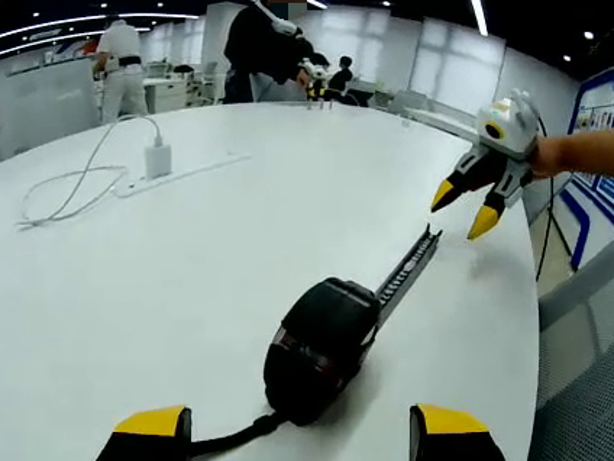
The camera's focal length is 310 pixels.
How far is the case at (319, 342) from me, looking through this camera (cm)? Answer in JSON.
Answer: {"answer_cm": 14.9}
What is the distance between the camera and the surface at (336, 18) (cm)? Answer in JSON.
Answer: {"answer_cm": 522.4}
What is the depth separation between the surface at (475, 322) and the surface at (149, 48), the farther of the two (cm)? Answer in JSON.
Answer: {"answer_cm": 523.9}
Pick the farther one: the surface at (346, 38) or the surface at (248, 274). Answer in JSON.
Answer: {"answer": "surface at (346, 38)"}
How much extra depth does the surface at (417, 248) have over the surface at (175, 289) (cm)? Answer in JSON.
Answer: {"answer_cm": 11.2}
